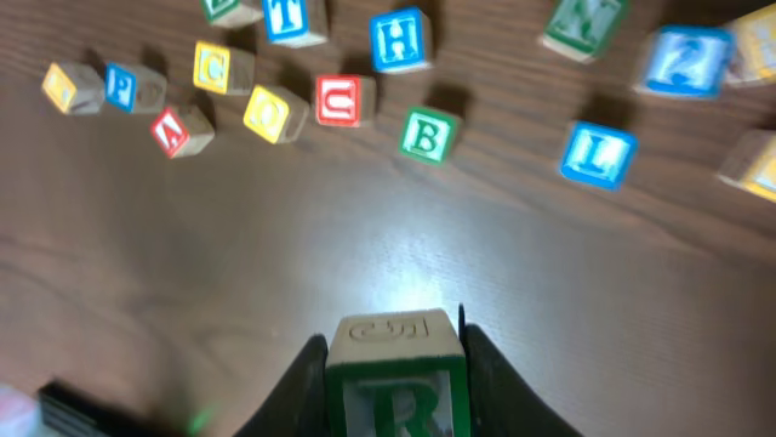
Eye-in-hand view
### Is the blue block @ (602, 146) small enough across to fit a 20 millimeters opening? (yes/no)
No.

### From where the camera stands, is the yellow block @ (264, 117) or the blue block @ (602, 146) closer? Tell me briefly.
The blue block is the nearer one.

